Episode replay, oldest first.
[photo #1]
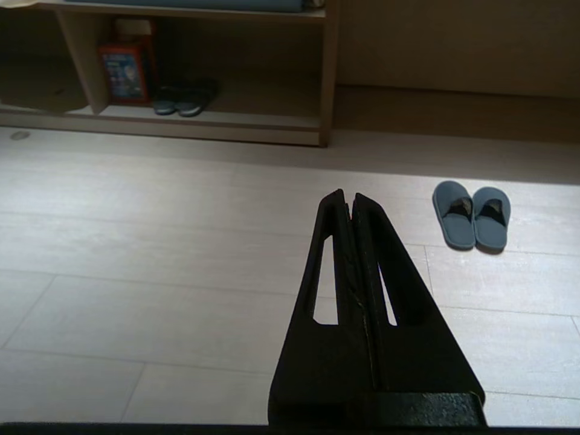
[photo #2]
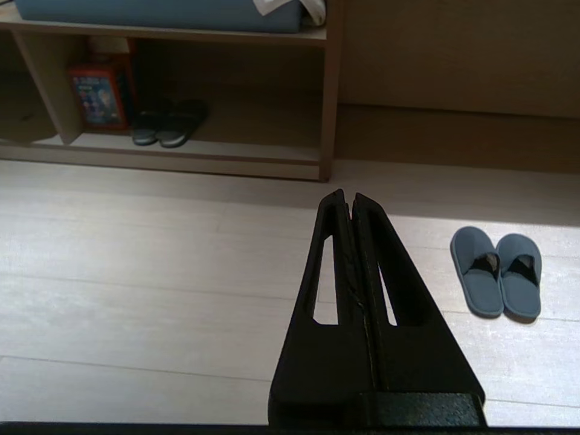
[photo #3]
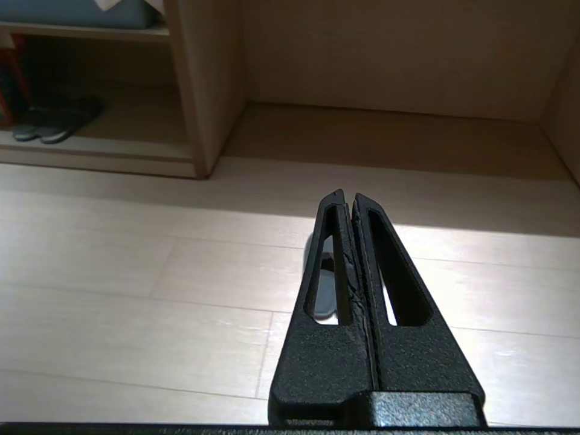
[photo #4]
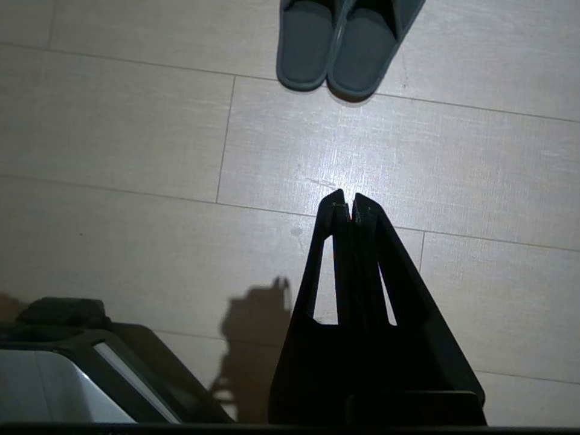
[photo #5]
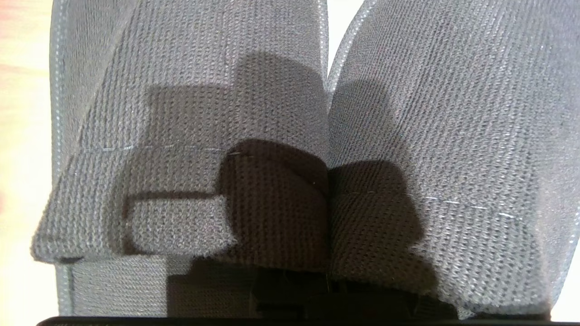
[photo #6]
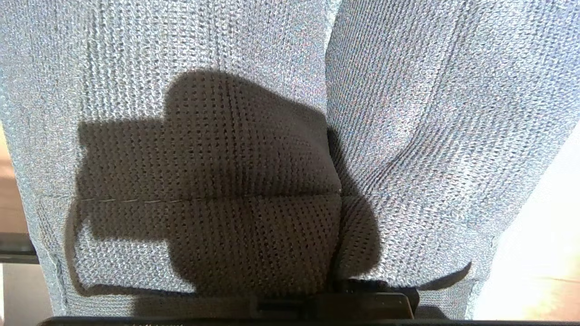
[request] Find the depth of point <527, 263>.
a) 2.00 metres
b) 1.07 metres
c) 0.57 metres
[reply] c) 0.57 metres
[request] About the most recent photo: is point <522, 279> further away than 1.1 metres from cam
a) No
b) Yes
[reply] a) No
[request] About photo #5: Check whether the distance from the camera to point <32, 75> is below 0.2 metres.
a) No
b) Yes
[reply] a) No
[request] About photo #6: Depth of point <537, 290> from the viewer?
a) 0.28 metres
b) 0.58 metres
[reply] b) 0.58 metres
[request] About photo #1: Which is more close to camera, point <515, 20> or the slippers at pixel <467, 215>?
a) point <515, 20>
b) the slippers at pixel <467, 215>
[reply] b) the slippers at pixel <467, 215>
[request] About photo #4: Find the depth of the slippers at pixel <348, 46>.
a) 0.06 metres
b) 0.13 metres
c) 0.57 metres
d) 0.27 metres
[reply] c) 0.57 metres
